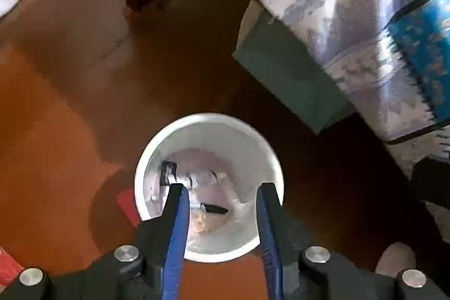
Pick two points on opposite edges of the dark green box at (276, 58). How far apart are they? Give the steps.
Actual size ≈ 26.4 cm
Edges: (240, 25), (342, 119)
Size in pixels = sqrt((342 - 240)^2 + (119 - 25)^2) = 139 px
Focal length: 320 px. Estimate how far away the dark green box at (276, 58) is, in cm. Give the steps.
Distance = focal length * actual size / size in pixels = 320 * 26.4 / 139 = 60.8 cm
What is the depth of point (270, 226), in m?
0.090
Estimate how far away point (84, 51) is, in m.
0.581
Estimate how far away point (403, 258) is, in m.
0.580
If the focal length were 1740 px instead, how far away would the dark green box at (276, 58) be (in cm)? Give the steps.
Distance = focal length * actual size / size in pixels = 1740 * 26.4 / 139 = 330.5 cm
